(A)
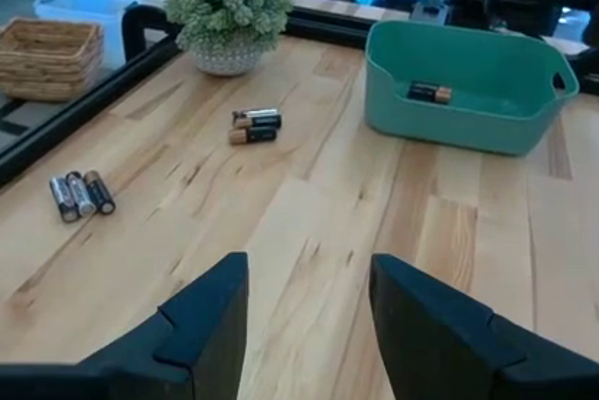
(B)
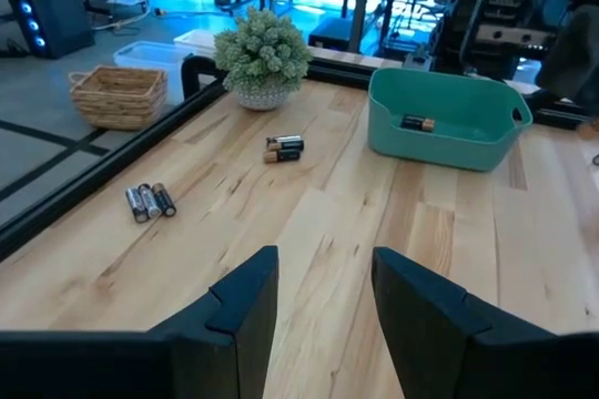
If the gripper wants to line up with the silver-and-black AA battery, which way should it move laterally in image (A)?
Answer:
Left
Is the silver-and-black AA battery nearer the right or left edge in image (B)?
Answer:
Left
